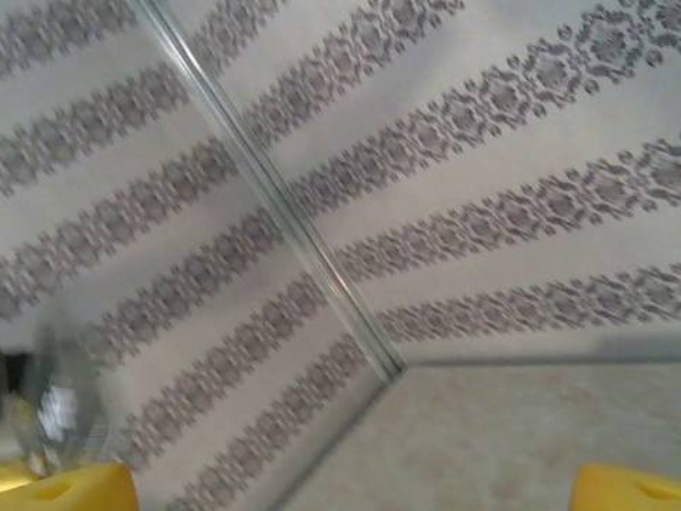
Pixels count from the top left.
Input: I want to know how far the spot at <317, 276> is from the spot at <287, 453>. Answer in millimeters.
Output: About 300 mm
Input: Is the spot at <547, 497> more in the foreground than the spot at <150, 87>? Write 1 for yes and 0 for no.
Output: 1
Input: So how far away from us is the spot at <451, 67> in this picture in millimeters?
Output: About 624 mm
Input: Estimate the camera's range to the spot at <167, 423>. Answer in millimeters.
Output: About 808 mm
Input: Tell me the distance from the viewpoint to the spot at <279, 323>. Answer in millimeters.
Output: About 935 mm
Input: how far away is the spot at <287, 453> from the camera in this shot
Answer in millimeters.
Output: About 901 mm
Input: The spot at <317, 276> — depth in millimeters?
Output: About 984 mm
